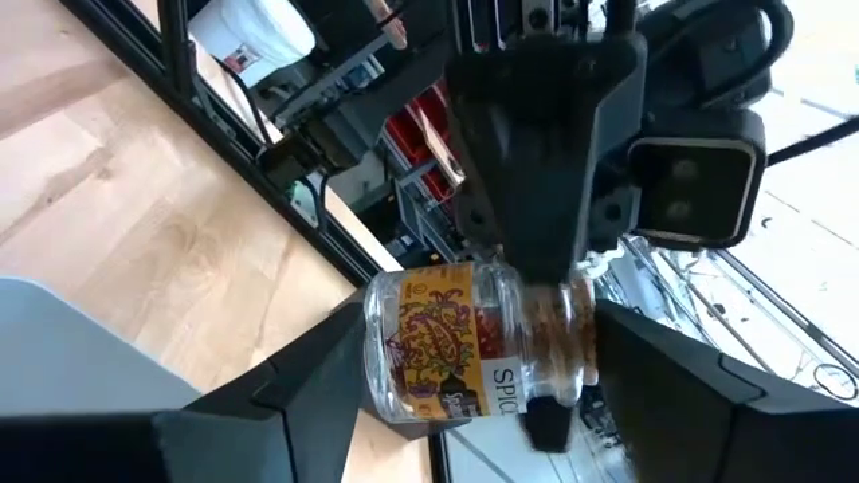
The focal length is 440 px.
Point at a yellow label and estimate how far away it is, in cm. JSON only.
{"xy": [446, 393], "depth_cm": 10.2}
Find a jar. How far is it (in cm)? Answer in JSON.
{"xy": [478, 337], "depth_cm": 9.9}
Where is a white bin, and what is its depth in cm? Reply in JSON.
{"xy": [255, 32], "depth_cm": 180.4}
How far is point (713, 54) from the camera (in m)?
0.18
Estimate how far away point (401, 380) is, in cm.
10.2
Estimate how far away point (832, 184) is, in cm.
346.2
